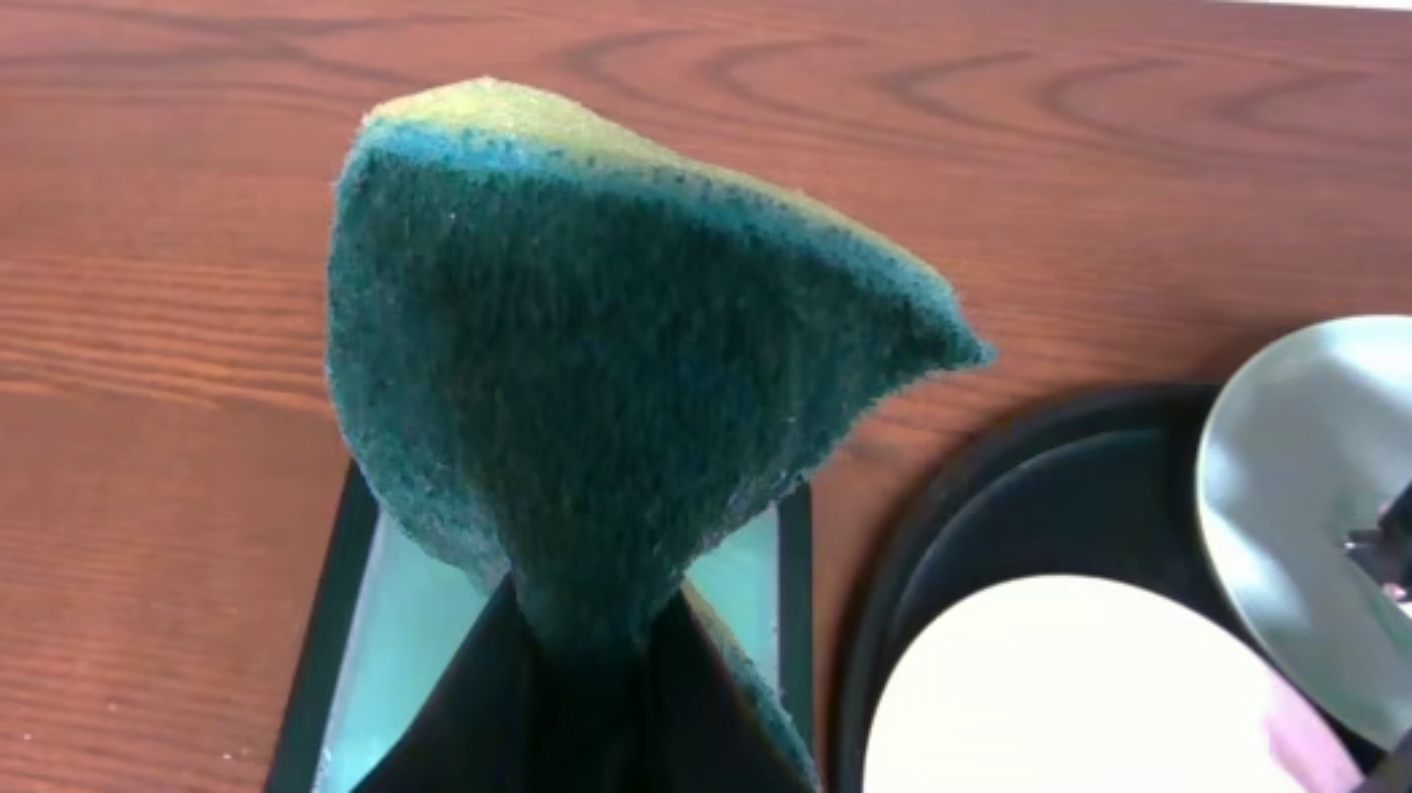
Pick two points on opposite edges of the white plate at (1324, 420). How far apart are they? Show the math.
True size ≈ 16.2 cm
Opposite edges: (1319, 326), (1319, 705)
Apparent size = 705 - 326 = 379 px
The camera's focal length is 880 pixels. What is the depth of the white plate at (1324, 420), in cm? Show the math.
Depth = focal length * true size / apparent size = 880 * 16.2 / 379 = 37.6 cm
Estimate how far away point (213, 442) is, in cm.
40.4
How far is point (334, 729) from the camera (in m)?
0.335
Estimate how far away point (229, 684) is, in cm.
34.8
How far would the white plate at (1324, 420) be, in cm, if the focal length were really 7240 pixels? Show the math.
Depth = focal length * true size / apparent size = 7240 * 16.2 / 379 = 309.5 cm
